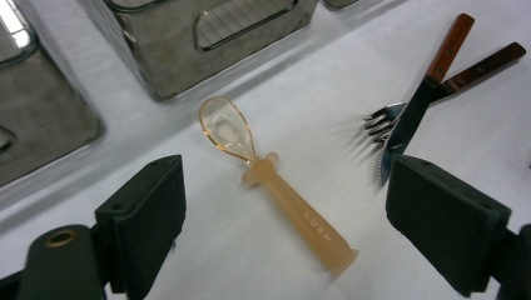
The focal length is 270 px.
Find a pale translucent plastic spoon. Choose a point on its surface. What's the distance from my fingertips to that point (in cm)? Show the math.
Where the fingertips would meet: pixel (290, 165), depth ≈ 11.2 cm
Pale translucent plastic spoon: pixel (223, 123), depth ≈ 18.6 cm
Forward = object depth − fingertip depth = 18.6 − 11.2 = 7.4 cm
Right of the fingertips ≈ -3.9 cm
Down from the fingertips ≈ -2.5 cm
Total distance = √(forward² + right² + down²) = √(7.4² + (-3.9)² + (-2.5)²) = 8.7 cm
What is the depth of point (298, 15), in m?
0.21
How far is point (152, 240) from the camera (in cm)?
7.4
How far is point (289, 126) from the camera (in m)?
0.19
